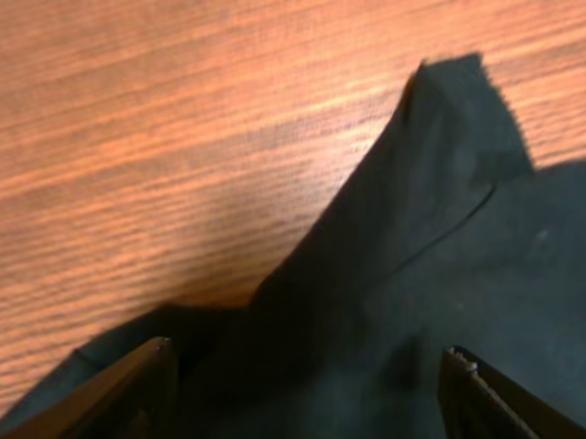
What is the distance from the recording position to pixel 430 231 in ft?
0.480

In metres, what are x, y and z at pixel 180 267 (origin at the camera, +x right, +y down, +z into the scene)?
(-0.043, 0.018, 0.154)

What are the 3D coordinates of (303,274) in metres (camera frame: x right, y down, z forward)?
(0.004, 0.021, 0.148)

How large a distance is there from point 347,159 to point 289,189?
0.025m

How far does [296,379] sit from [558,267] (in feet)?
0.347

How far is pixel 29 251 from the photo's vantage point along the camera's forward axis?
0.158 m

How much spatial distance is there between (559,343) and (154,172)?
0.166 m

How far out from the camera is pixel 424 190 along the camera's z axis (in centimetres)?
14.7

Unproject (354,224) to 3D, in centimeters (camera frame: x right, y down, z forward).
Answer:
(2.3, 0.2, 14.8)

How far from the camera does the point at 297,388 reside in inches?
5.72

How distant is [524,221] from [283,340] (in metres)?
0.101

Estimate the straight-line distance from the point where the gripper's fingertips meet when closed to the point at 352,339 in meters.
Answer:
0.055

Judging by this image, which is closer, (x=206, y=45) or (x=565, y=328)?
(x=565, y=328)

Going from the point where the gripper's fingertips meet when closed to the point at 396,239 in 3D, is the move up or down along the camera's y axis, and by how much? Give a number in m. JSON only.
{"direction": "up", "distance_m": 0.026}

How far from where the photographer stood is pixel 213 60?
160mm

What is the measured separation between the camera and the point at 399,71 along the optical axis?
0.155m

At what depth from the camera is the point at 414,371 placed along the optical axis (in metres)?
0.144

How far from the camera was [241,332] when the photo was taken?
0.149 metres

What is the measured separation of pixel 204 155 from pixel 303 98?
0.147 feet

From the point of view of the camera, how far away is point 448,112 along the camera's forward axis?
0.492 ft

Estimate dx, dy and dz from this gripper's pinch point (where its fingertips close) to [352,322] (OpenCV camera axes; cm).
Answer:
(1.9, 0.4, 5.1)

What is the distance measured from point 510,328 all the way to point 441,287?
0.097ft

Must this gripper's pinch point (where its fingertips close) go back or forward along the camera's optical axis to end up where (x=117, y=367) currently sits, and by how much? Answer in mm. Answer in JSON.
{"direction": "back", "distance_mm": 18}
